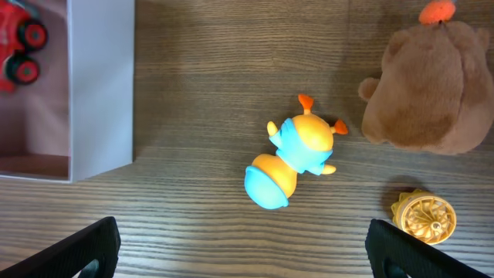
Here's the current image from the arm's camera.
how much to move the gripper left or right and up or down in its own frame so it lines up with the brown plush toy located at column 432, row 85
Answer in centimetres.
right by 13.5 cm, up by 3.1 cm
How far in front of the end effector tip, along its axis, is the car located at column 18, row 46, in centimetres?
21.5 cm
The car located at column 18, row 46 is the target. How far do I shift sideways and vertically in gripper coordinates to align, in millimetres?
left by 249 mm, up by 49 mm
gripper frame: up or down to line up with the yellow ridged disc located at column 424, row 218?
down
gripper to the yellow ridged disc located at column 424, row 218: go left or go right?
right
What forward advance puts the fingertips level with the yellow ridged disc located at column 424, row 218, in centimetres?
11.7 cm
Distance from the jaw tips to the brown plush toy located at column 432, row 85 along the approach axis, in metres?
0.108 m
